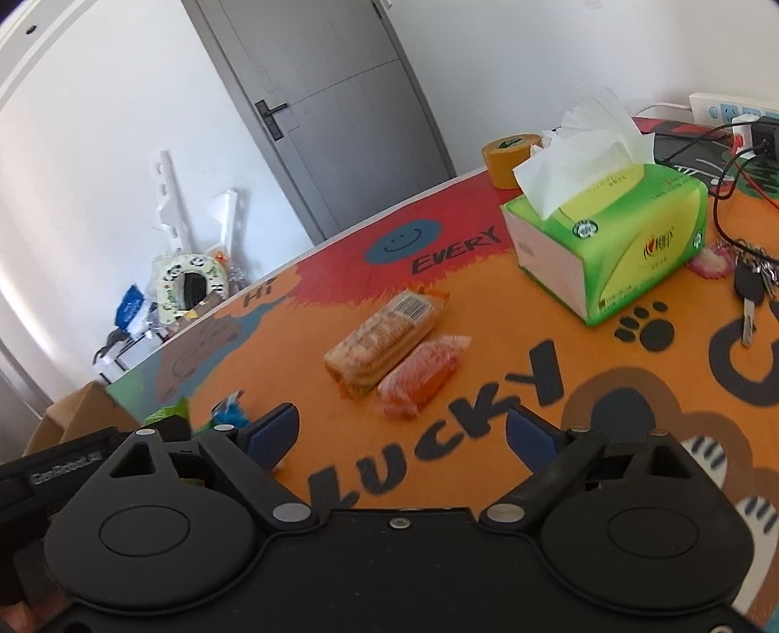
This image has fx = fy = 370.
> Splitting the image down the middle and listing items per half, on which half's list, right or left, does the yellow tape roll not appear?
left
> If the lens is focused on the yellow tape roll, should I tell the photographer to turn the focus nearer or farther to sharpen the cracker pack?
nearer
> Which side edge of the image, left or right, would the yellow tape roll reach if pushed sideways along the longest route out?
left
> A robot must accept the correct claim about distance to the camera. Which does it accept: the yellow tape roll is nearer or the cracker pack is nearer?
the cracker pack is nearer
> Swinging the camera left or right: which one points it more at the green tissue box at pixel column 609, row 238?
right
